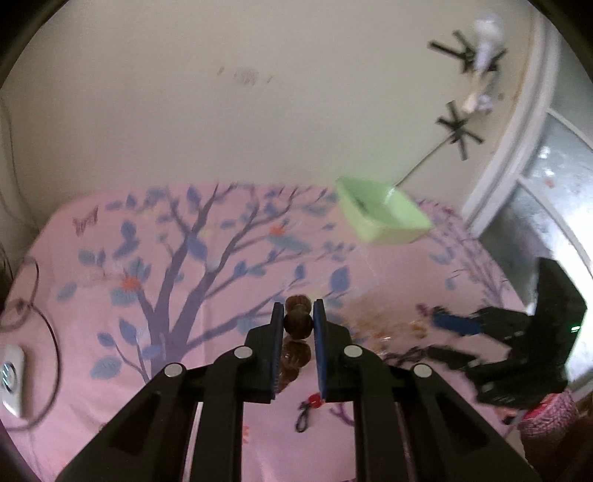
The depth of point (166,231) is 0.31 metres.
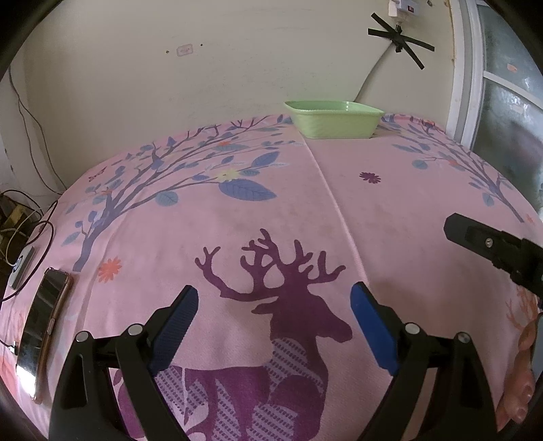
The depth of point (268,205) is 0.20 metres.
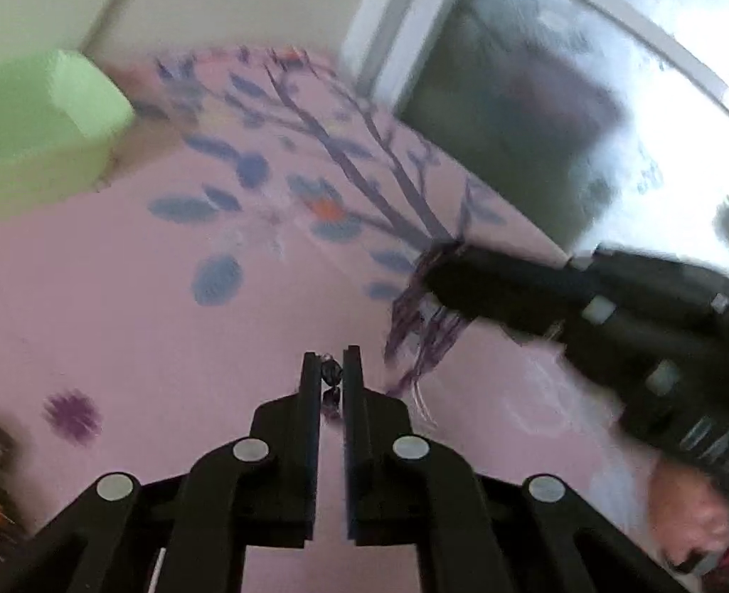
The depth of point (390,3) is 0.49 metres.
